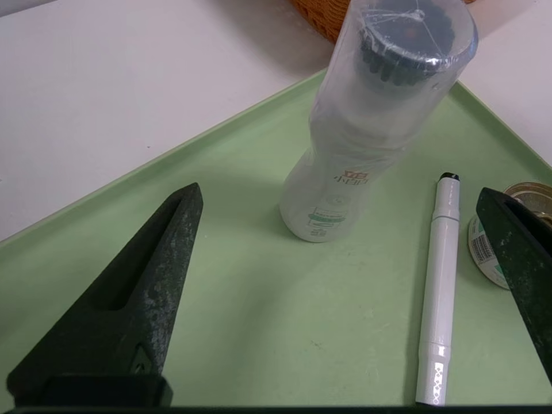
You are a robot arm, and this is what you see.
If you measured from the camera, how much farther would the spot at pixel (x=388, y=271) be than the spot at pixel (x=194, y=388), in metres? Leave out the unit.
0.036
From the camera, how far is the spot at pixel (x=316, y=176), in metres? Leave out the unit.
0.167
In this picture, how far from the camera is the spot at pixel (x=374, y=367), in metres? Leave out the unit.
0.203
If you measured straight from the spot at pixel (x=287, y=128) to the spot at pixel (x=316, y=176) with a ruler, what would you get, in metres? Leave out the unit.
0.109
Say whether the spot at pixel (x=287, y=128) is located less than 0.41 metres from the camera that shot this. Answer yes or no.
yes
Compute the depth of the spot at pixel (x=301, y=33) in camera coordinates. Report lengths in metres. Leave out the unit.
0.311
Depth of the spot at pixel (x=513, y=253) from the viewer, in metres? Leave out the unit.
0.094
